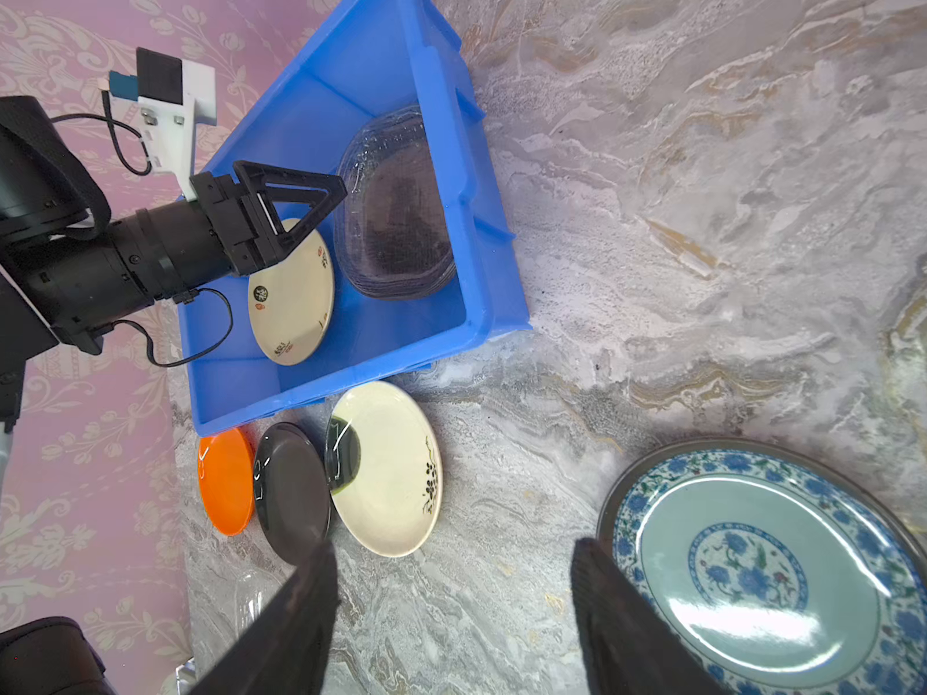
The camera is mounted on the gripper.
In image terms, to be aligned with the gripper, the blue-patterned plate at column 780, row 570 must travel to the left.
The blue bin at column 378, row 61 sits, compared with the blue-patterned plate at column 780, row 570, to the left in the photo.
The blue bin at column 378, row 61 is the target; the vertical direction the blue-patterned plate at column 780, row 570 needs to travel in the image is up.
Pushing the blue bin at column 378, row 61 to the blue-patterned plate at column 780, row 570 moves it, in depth from the camera, closer
